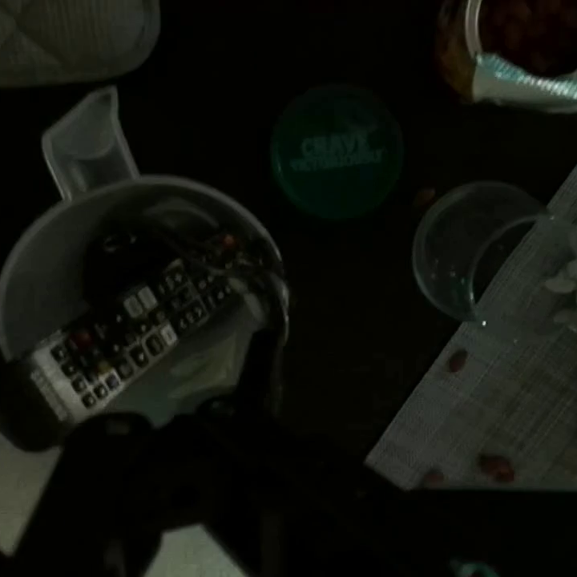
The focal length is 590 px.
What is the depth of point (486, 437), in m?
0.446
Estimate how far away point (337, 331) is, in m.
0.411
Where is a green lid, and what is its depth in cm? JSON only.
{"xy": [336, 153], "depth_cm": 37.2}
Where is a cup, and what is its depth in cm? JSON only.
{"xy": [36, 273], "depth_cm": 27.3}
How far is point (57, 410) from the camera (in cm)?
25.4
